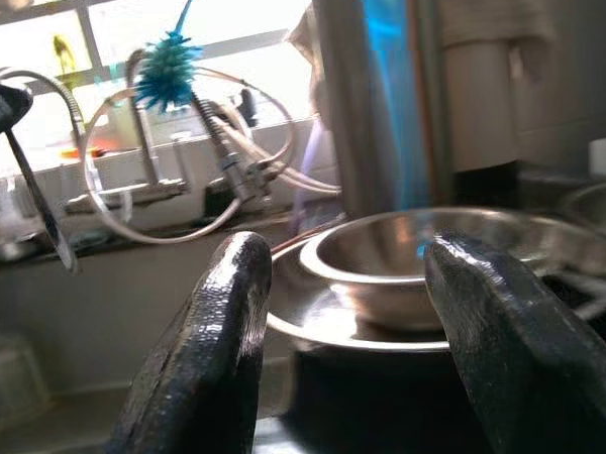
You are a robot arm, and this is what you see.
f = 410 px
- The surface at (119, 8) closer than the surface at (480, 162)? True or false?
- False
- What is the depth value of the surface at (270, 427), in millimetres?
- 167 mm
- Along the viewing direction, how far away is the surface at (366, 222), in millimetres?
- 272 mm
